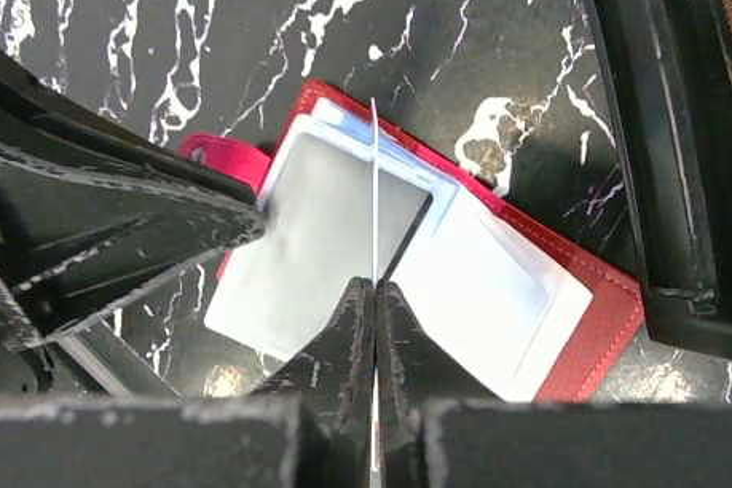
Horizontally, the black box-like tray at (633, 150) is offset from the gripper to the right.
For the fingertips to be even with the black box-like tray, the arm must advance 1.7 in.
